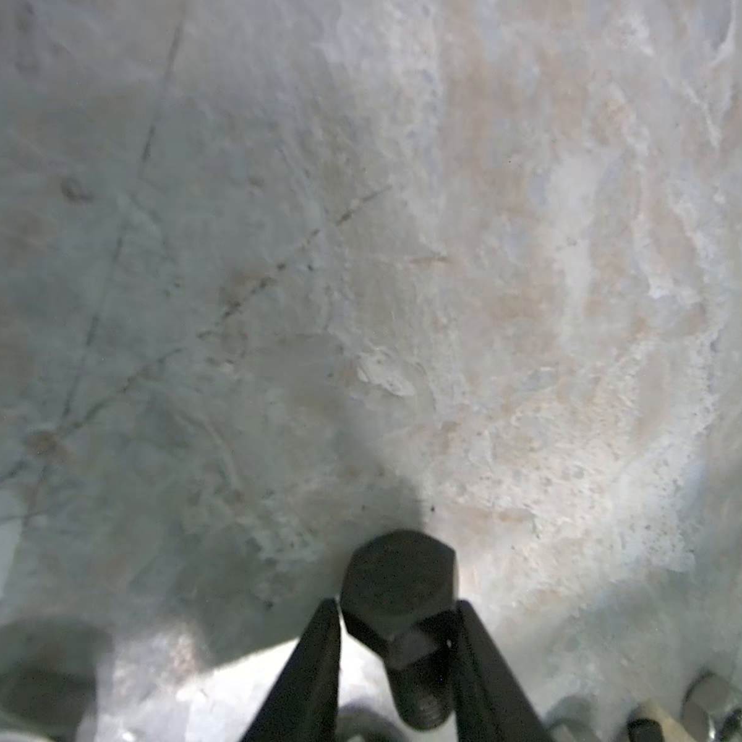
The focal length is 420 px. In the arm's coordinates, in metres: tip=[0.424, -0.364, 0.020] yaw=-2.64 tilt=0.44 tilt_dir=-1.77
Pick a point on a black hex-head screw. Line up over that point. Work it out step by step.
Black hex-head screw: at (400, 573)
Spot straight below the gripper: (391, 621)
Offset right in the picture: about 0.001 m
Offset up in the picture: about 0.013 m
Picture right, in the arm's axes = (cos(yaw), sin(yaw)) = (cos(-2.64), sin(-2.64)) = (-0.877, -0.481)
Picture up, in the arm's axes = (-sin(yaw), cos(yaw)) = (0.481, -0.877)
Move = offset right * picture right + offset up * picture up = 0.001 * (-0.877, -0.481) + 0.013 * (0.481, -0.877) = (0.005, -0.012) m
New position = tip + move = (0.424, -0.364) + (0.005, -0.012) = (0.429, -0.376) m
Length of the move = sqrt(0.005^2 + (-0.012)^2) = 0.013 m
Lined up to begin with (within 0.02 m)? 0.013 < 0.02, so yes
